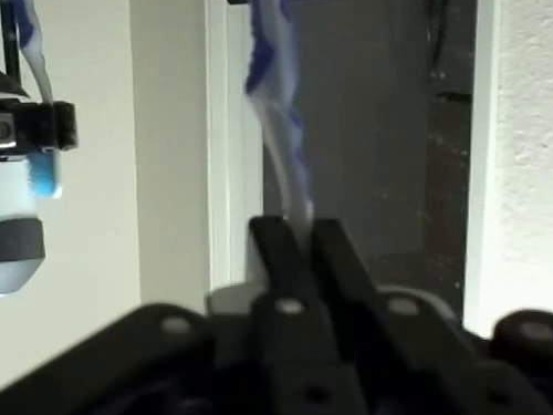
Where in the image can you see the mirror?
[87,252]

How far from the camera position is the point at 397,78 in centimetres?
238.8

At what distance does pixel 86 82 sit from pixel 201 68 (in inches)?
18.37

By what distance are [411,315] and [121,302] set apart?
2582mm

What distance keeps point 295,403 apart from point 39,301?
2560mm

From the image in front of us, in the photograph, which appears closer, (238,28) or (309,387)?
(309,387)

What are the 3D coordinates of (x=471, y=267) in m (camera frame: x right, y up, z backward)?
(0.256, -0.079, -1.139)

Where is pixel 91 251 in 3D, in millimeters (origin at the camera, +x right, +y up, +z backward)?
(-599, -144, -2576)

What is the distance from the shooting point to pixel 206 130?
224.9cm

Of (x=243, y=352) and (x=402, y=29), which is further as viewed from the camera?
(x=402, y=29)

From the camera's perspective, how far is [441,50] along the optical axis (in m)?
2.43

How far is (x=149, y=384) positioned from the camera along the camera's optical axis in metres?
0.11

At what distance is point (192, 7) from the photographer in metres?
2.23

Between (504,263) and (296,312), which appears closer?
(296,312)

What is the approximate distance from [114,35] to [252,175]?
674 mm

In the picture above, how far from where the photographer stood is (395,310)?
0.430 ft

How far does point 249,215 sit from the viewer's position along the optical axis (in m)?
2.26

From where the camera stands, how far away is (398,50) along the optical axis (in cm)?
237.6
